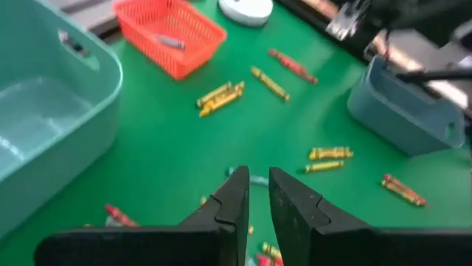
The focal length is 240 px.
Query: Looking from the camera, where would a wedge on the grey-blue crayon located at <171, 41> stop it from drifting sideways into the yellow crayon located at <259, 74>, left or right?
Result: right
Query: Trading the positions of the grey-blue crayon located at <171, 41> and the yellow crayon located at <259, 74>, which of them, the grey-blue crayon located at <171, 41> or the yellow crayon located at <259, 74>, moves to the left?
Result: the yellow crayon
